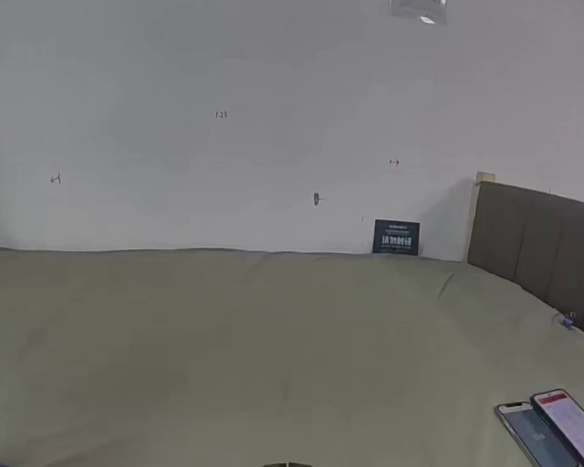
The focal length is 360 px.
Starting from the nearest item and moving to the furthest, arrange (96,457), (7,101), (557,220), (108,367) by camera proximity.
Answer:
(96,457)
(108,367)
(557,220)
(7,101)

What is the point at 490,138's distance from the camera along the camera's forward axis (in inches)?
49.77

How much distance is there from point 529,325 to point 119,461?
2.574 feet

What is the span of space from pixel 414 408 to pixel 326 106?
1032 mm

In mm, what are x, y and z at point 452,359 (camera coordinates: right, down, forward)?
(276, 204, 552)

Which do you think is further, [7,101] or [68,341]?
[7,101]

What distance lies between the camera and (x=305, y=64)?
3.863 ft

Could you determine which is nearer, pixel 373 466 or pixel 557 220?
pixel 373 466

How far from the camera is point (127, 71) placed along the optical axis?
1134mm

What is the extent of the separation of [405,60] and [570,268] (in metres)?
0.89

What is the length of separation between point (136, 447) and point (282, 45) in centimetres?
121.9

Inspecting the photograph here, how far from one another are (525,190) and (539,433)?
0.78m

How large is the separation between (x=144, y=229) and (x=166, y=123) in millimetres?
384

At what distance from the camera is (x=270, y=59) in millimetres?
1167

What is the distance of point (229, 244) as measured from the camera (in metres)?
1.28

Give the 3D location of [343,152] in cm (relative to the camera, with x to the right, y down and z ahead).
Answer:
(17.6, -28.5, 124.6)

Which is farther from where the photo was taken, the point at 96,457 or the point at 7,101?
the point at 7,101

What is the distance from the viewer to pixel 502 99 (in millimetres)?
1235

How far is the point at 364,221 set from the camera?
1298mm

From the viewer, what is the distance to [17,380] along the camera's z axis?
41.2 centimetres

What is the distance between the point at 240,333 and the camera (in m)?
0.62

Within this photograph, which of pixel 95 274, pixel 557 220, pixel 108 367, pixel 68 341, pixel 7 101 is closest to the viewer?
pixel 108 367

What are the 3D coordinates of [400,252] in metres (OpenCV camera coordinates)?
(0.407, 0.063, 1.324)
